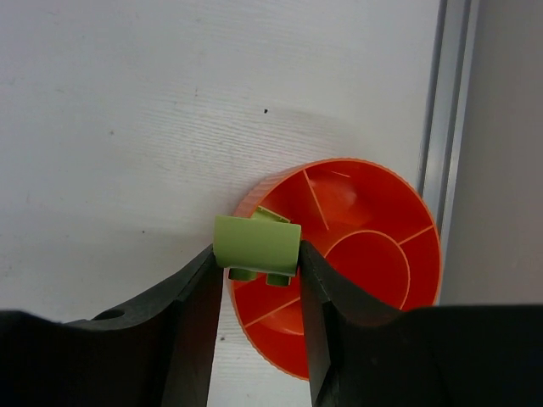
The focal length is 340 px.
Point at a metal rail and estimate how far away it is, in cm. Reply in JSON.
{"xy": [445, 109], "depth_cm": 35.1}
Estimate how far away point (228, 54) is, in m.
0.284
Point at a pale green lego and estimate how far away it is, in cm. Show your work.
Location: (255, 244)
Edges: (214, 240), (299, 250)
Apparent size = √((299 − 214)² + (250 − 240)²) = 86 px
Real size ≈ 3.3 cm
Depth = focal length × real size ÷ apparent size = 340 × 3.3 ÷ 86 = 13.0 cm
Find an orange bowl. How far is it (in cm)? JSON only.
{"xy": [365, 254], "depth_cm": 25.2}
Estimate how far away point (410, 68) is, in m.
0.330
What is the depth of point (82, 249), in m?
0.264
